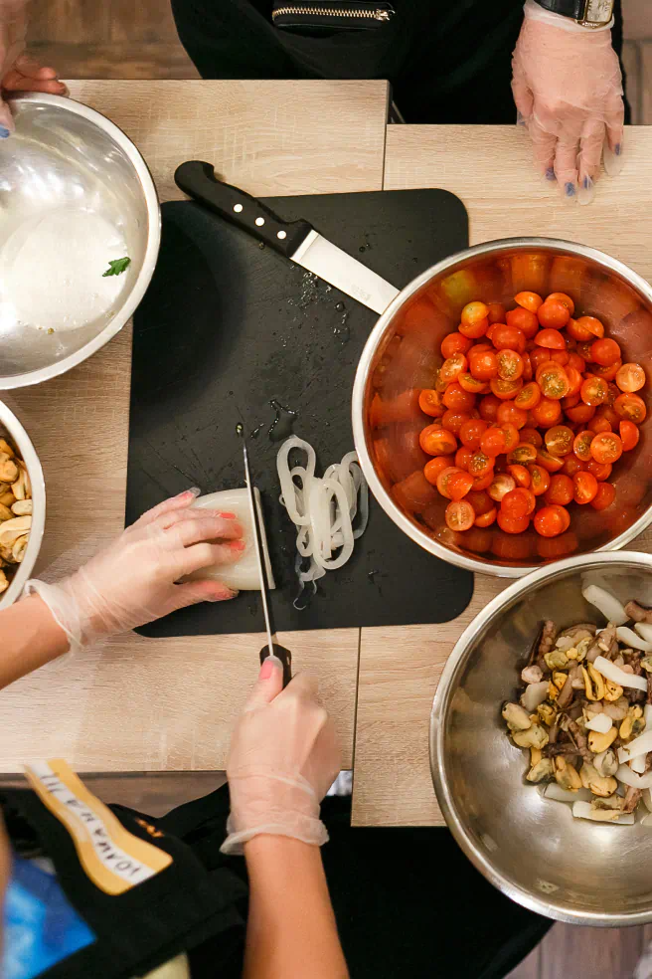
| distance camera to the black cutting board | 98 cm |
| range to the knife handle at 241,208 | 97 cm |
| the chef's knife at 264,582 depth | 93 cm |
